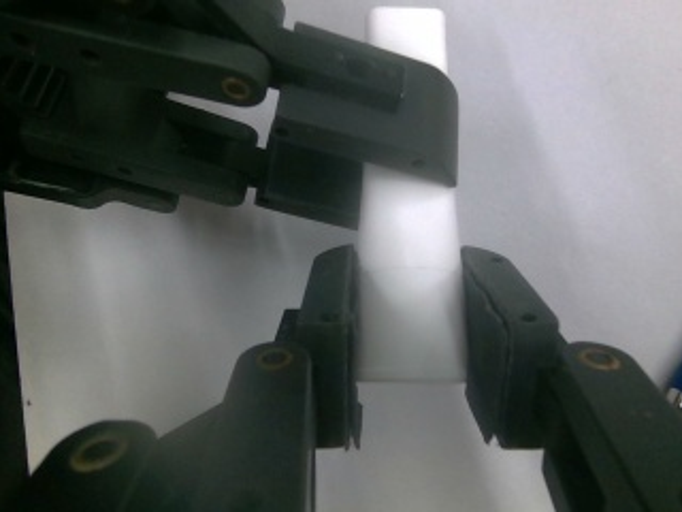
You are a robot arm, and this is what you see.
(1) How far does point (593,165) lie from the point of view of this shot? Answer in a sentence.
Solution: The range from the camera to point (593,165) is 14.5 cm.
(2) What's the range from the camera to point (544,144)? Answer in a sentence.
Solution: The range from the camera to point (544,144) is 14.9 cm.
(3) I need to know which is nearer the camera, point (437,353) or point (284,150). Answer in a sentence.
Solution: Looking at point (437,353) and point (284,150), what sits nearer the lens is point (437,353).
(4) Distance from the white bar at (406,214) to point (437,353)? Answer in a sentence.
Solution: A straight line from point (437,353) to the white bar at (406,214) would be 2.6 cm long.
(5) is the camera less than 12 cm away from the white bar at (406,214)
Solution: yes
